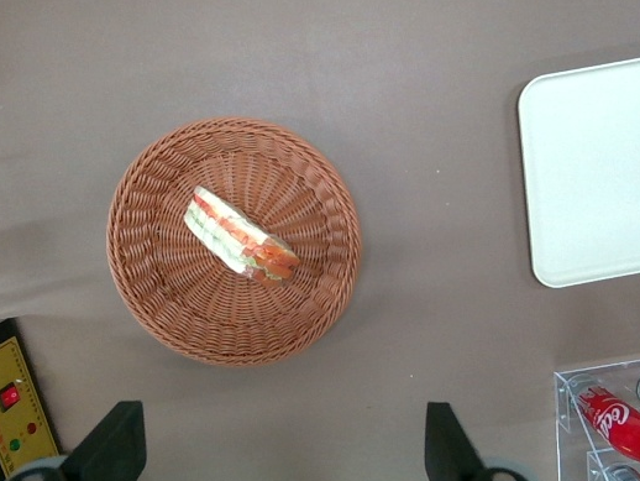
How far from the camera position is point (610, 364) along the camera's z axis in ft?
2.113

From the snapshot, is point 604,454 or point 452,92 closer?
point 452,92

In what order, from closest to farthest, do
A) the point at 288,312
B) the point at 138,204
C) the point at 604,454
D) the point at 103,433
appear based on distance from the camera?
the point at 103,433
the point at 138,204
the point at 288,312
the point at 604,454

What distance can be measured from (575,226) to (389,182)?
9.68 inches

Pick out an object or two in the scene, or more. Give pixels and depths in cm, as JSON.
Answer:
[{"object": "red light", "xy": [9, 393], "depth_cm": 57.6}]

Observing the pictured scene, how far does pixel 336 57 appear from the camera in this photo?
572 millimetres

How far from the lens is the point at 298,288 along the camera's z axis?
60.5cm

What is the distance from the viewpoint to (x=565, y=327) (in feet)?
2.081

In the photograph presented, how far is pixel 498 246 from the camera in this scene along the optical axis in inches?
24.18

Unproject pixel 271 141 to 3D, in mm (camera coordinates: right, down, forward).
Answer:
(-55, -112, 548)

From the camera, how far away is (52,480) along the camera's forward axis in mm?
104

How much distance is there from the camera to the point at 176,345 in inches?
22.46

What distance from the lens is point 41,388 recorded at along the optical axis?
2.102 ft

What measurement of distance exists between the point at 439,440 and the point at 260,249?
0.370 metres

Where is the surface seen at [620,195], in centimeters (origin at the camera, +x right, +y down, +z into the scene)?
(38.1, -5.6, 60.2)

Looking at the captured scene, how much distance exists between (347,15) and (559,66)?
260 millimetres

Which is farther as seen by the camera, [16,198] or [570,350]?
[570,350]

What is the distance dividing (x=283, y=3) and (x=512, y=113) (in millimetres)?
302
